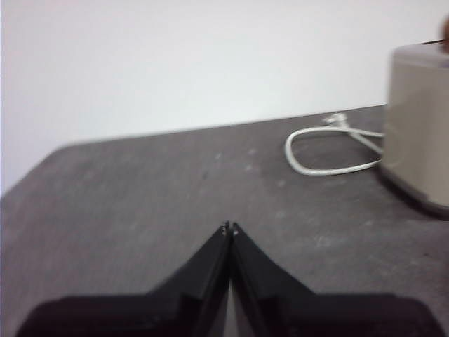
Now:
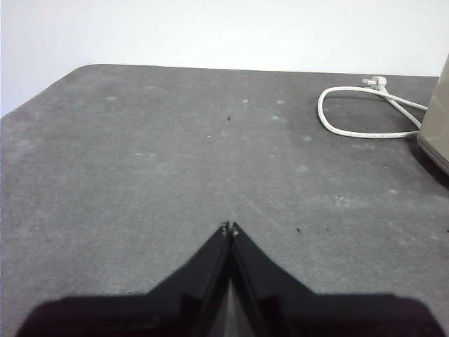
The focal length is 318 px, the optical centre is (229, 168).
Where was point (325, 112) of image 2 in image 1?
[294, 155]
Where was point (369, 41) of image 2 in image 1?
[323, 84]
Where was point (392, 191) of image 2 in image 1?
[367, 223]
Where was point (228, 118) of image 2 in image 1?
[204, 176]
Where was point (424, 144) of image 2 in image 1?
[388, 171]
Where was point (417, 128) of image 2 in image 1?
[380, 157]
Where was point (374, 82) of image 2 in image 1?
[334, 119]
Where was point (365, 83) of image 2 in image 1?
[327, 122]
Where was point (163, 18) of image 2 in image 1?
[131, 93]
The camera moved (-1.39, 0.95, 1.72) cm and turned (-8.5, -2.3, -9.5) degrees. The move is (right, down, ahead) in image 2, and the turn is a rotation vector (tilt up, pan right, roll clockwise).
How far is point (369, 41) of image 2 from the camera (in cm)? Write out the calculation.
Same point in image 1: (323, 84)
Lens distortion: small
Corrected for the turn = (323, 84) rotated by (8.5, 2.3, 9.5) degrees = (360, 49)
Disparity in x = 360 − 369 = -9 px, too small to triangulate
Depth ≈ 72.4 cm
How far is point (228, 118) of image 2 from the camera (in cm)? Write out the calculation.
Same point in image 1: (204, 176)
Lens distortion: small
Corrected for the turn = (204, 176) rotated by (8.5, 2.3, 9.5) degrees = (220, 126)
Disparity in x = 220 − 228 = -8 px, too small to triangulate
Depth ≈ 51.5 cm
